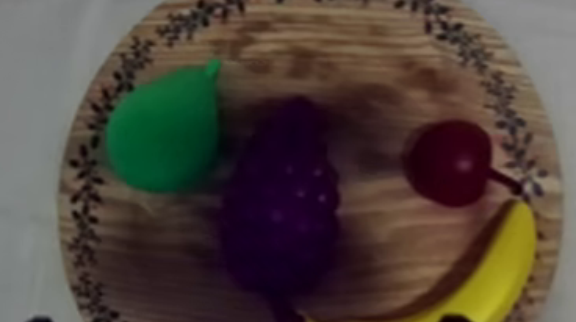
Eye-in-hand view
depth to the spot at (105,102) = 37 centimetres
depth at the spot at (312,208) = 31 centimetres
the spot at (226,67)–the grapes at pixel (282,214) distance = 11 centimetres
the grapes at pixel (282,214) observed depth = 31 centimetres
nearer to lens (the spot at (226,67) / the spot at (478,153)) = The spot at (478,153)
the spot at (262,250) camera range = 31 centimetres
